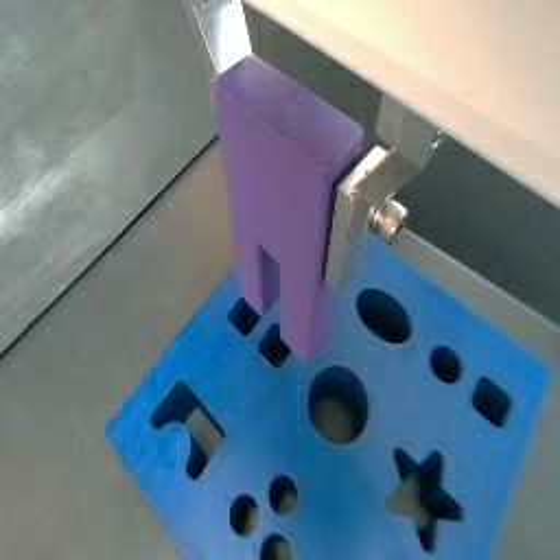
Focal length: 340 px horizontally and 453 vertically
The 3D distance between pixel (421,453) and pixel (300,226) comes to 6.5 inches.
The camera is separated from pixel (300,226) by 4.9 inches.
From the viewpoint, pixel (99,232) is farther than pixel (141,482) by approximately 5.7 inches.
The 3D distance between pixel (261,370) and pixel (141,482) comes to 3.9 inches.
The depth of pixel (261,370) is 10.0 inches.
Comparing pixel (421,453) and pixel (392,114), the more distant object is pixel (421,453).
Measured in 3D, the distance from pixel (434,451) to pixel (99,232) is 13.9 inches.
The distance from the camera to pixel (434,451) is 8.8 inches.
